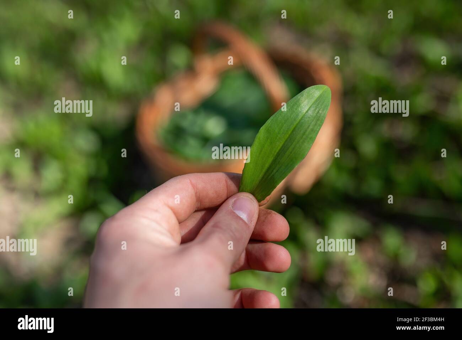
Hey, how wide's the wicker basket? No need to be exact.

Around 35 cm, I'd say.

